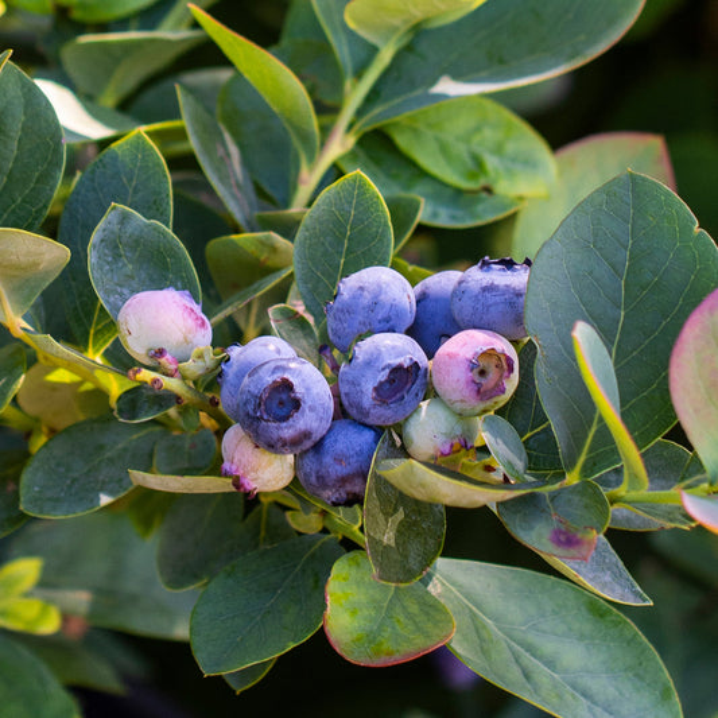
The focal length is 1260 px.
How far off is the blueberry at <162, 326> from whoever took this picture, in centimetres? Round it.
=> roughly 19 centimetres
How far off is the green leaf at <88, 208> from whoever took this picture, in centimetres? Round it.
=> roughly 22 centimetres
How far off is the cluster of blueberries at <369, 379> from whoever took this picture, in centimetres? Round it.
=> roughly 18 centimetres
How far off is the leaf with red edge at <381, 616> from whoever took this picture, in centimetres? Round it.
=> roughly 20 centimetres
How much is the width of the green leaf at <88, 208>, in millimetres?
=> roughly 18 millimetres
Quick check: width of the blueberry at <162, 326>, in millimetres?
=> roughly 14 millimetres
